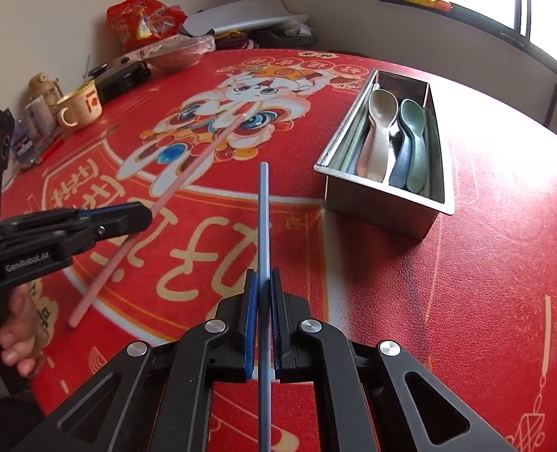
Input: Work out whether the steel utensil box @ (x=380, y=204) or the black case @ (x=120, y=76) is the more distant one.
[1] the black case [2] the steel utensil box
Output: 1
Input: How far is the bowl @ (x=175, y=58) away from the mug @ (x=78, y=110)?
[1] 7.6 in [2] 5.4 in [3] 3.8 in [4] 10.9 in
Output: 4
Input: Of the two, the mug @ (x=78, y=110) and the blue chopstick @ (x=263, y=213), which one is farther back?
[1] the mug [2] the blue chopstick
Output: 1
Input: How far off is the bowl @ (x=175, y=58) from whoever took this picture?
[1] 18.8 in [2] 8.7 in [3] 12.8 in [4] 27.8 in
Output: 1
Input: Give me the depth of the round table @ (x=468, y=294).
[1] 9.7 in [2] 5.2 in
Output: 2
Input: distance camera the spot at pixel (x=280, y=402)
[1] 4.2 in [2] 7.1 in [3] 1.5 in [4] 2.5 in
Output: 1
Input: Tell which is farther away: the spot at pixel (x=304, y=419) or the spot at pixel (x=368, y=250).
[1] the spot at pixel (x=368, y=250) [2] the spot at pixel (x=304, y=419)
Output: 1
